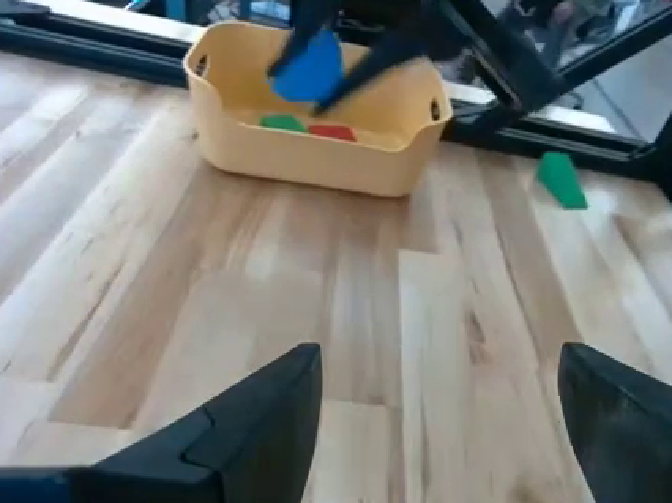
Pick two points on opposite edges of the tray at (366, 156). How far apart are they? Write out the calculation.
Actual size ~ 18.8 cm
Edges: (189, 87), (439, 137)
Apparent size = sqrt((439 - 189)**2 + (137 - 87)**2) = 255 px
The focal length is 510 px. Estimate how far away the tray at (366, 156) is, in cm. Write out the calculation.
Depth = focal length * actual size / apparent size = 510 * 18.8 / 255 = 37.6 cm
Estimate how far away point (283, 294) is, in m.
0.326
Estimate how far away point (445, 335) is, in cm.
33.2
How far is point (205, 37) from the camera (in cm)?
41.1
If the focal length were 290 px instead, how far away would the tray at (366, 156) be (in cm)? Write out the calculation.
Depth = focal length * actual size / apparent size = 290 * 18.8 / 255 = 21.4 cm
